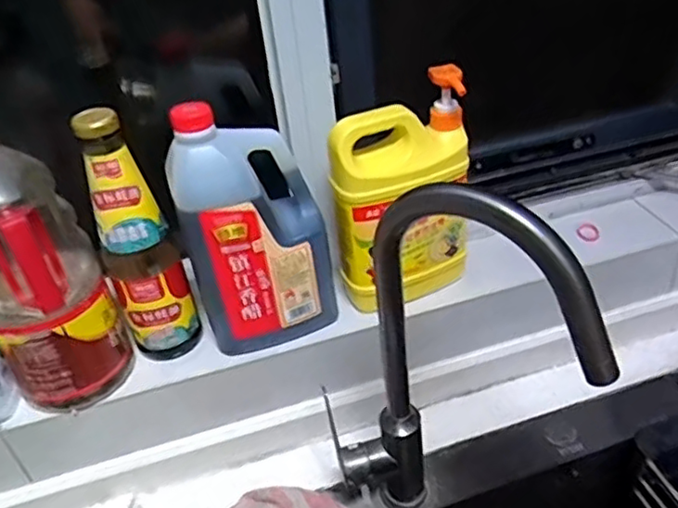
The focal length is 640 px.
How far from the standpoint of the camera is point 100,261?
0.636m

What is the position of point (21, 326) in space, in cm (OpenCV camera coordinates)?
(-27.9, 6.4, 58.0)

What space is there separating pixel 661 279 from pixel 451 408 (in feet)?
1.042

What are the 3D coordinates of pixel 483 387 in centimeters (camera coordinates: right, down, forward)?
(18.4, 17.0, 80.4)

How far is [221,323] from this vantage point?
2.190 ft

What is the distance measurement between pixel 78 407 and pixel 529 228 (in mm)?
482

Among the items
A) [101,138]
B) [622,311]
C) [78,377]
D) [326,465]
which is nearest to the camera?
[101,138]

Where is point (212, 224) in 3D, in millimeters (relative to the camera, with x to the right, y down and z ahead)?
(-115, -27, 591)

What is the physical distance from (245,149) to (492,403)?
1.412ft

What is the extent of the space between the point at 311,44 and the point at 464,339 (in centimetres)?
37.7

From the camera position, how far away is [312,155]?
0.682 m

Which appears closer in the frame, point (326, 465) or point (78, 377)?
point (78, 377)

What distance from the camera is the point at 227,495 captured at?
71.2cm

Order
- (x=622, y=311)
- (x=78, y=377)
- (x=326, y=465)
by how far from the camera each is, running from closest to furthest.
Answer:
(x=78, y=377) < (x=326, y=465) < (x=622, y=311)

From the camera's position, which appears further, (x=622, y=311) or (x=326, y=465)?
(x=622, y=311)

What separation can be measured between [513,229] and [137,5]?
1.176 m

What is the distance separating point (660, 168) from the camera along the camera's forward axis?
0.835m

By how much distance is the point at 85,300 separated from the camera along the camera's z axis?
1.996 ft

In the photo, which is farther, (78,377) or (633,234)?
(633,234)

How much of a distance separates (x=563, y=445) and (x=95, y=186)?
0.565 m

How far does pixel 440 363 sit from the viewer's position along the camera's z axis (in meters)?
0.764

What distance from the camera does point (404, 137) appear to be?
63.7cm

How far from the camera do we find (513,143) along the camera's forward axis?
2.762 ft
